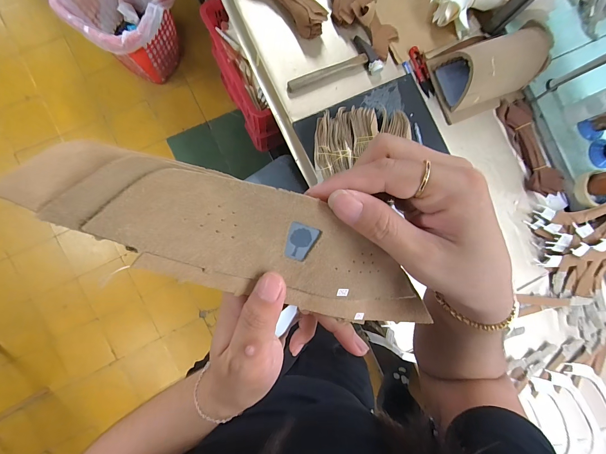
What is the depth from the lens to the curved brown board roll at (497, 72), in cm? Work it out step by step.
Edge pixels: (432, 84), (552, 45)
Actual span parallel to the image plane ≈ 28.0 cm
Span in pixels = √((552 - 432)² + (84 - 45)²) = 126 px
Focal length ≈ 290 px
Depth = focal length × actual span / span in pixels = 290 × 28.0 / 126 = 64.4 cm
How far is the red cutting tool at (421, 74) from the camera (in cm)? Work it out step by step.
Edge pixels: (413, 46), (429, 97)
Actual span parallel to the image plane ≈ 12.4 cm
Span in pixels = √((429 - 413)² + (97 - 46)²) = 53 px
Depth = focal length × actual span / span in pixels = 290 × 12.4 / 53 = 67.8 cm
